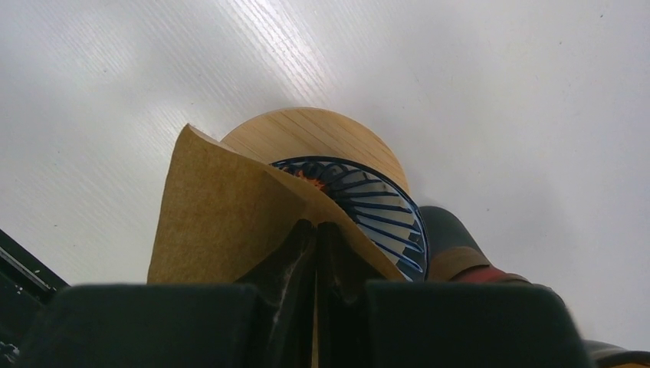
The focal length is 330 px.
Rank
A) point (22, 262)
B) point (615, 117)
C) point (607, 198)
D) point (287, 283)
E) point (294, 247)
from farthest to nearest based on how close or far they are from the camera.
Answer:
point (607, 198) → point (615, 117) → point (22, 262) → point (294, 247) → point (287, 283)

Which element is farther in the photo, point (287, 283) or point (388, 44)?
point (388, 44)

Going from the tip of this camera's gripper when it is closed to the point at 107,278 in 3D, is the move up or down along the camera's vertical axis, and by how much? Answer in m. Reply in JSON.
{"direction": "down", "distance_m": 0.076}

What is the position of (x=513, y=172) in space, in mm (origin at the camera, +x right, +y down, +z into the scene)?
(201, -10, 345)

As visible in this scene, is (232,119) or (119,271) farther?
(119,271)

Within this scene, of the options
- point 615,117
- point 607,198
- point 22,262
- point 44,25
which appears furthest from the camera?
point 607,198

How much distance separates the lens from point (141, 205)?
30.4 centimetres

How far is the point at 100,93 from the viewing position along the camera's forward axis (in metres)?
0.272

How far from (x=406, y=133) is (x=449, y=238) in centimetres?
10.5

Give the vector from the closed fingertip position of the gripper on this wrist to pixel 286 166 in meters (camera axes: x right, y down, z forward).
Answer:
(-0.013, -0.025, -0.010)

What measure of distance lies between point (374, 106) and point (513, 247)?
23.3 cm

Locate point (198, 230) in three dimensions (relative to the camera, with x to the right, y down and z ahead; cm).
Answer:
(-3.9, 1.5, 10.4)

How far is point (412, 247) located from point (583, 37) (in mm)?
317

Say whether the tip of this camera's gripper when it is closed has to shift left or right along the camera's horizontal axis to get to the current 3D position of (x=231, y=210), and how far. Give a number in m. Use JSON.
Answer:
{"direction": "left", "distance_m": 0.027}

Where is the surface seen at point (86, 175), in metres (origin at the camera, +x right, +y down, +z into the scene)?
(-0.208, -0.006, 0.290)

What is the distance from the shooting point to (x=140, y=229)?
310 millimetres

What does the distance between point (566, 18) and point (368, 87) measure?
0.651ft

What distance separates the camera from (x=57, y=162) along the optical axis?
28.3 centimetres

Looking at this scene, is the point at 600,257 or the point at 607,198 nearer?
the point at 607,198

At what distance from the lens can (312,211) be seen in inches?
4.81

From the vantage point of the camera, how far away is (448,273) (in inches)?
9.85

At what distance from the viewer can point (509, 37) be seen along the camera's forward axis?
30.4 cm

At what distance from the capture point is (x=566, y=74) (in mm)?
321

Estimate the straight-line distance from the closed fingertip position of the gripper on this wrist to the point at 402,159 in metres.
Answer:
0.198

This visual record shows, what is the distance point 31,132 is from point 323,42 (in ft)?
0.842

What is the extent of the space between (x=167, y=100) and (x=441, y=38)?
247 millimetres

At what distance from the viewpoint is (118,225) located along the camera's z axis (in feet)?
1.005
